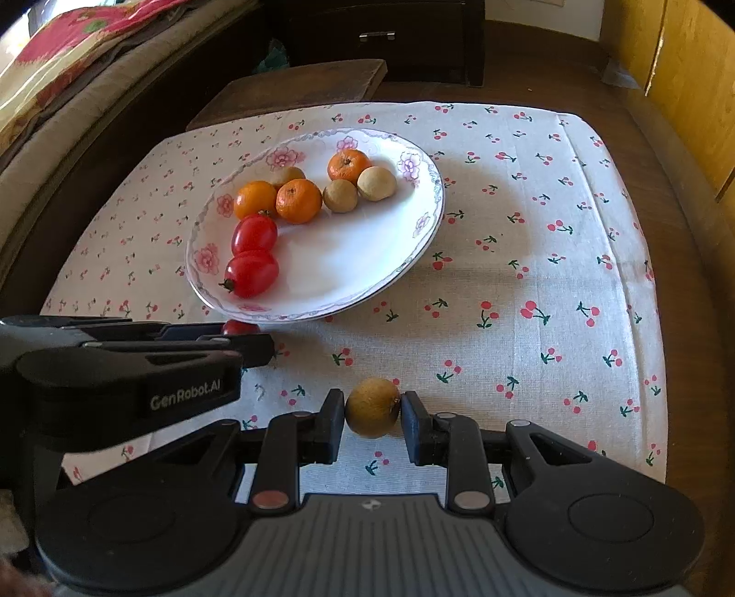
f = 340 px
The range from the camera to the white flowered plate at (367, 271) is 215 millimetres.
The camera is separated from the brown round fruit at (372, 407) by 136 millimetres.
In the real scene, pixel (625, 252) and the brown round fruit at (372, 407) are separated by 210 millimetres, point to point.
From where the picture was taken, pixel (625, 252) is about 194 millimetres away.
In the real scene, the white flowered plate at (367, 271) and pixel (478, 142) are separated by 177 millimetres, point to point.
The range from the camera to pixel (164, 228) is 292 millimetres.
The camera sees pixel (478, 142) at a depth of 274 millimetres.
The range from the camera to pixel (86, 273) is 283 millimetres.
